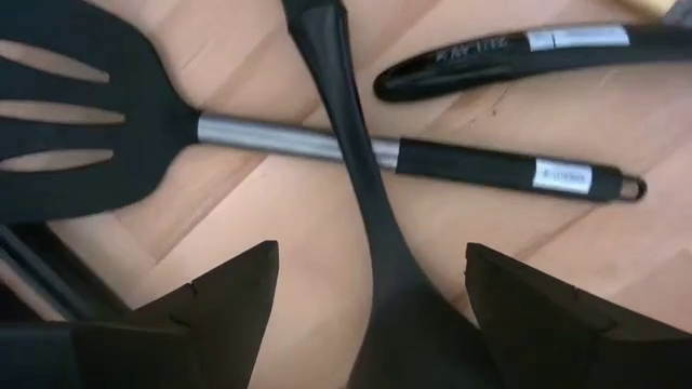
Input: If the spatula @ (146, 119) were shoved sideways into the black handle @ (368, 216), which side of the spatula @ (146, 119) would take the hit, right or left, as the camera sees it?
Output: right
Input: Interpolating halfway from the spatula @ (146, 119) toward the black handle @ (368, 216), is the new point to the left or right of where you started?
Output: right
